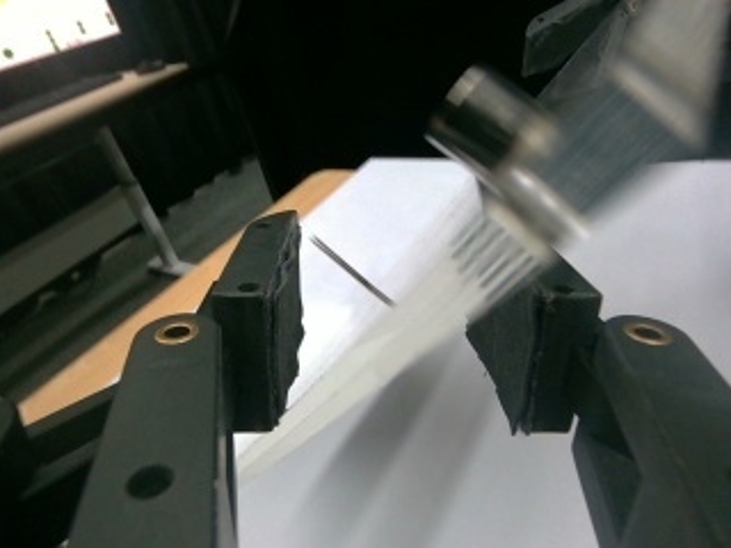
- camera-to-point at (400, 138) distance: 115.2 centimetres
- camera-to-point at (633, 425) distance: 6.5 centimetres
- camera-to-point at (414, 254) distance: 46.9 centimetres
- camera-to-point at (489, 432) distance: 29.1 centimetres
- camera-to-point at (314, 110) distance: 132.7 centimetres
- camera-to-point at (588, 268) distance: 39.3 centimetres
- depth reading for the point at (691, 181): 45.9 centimetres
